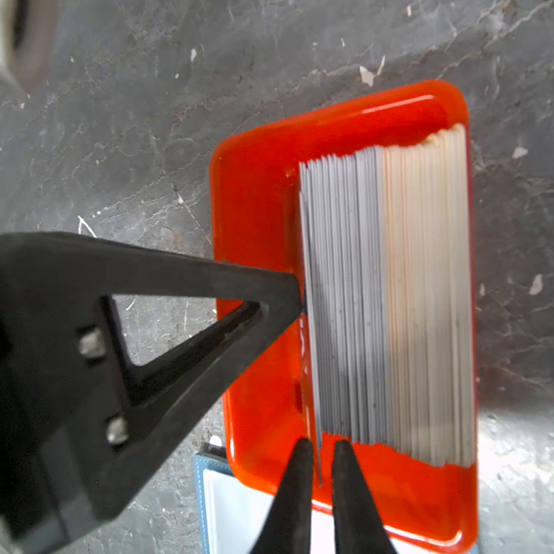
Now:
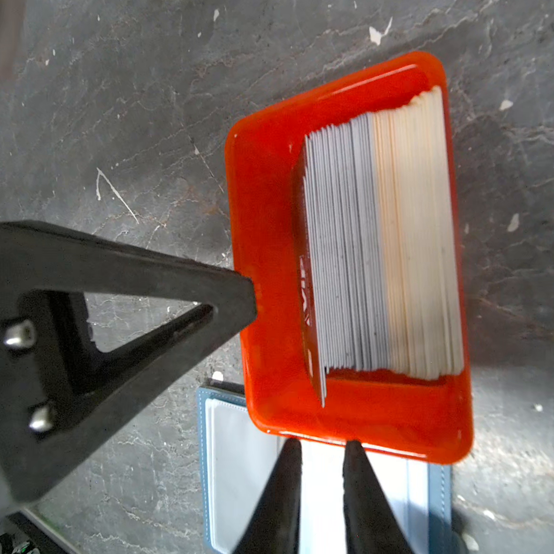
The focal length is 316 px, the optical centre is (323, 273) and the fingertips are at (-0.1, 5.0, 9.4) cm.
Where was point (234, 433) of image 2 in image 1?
[236, 509]
